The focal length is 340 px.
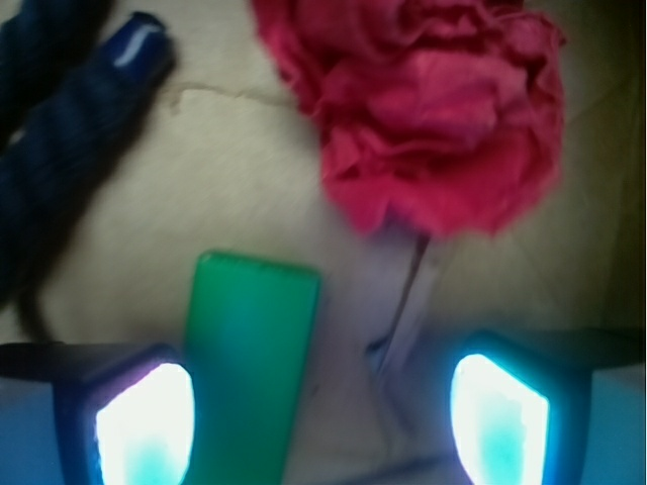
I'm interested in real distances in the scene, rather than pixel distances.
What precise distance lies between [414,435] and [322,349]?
0.04 m

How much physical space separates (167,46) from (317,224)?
0.191ft

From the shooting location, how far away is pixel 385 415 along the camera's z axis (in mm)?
92

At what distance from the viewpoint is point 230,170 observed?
3.45 inches

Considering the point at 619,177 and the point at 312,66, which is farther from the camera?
the point at 619,177

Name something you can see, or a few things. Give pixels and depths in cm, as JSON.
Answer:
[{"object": "green block", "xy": [248, 365], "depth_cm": 8.2}, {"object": "red flower", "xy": [425, 112], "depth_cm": 5.4}]

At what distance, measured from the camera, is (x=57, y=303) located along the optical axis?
0.293 ft

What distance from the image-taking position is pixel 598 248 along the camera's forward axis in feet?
0.28

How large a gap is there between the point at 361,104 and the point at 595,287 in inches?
3.31

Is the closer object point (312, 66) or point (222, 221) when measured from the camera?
point (312, 66)

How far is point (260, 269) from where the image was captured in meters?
0.08

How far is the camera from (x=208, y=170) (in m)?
0.09

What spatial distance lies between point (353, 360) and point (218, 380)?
0.117ft

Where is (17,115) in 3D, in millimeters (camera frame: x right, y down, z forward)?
(-71, -32, 75)

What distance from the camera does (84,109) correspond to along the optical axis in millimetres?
74

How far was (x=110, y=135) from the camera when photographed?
0.264ft

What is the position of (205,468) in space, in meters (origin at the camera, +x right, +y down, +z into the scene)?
(-0.027, 0.058, 0.084)
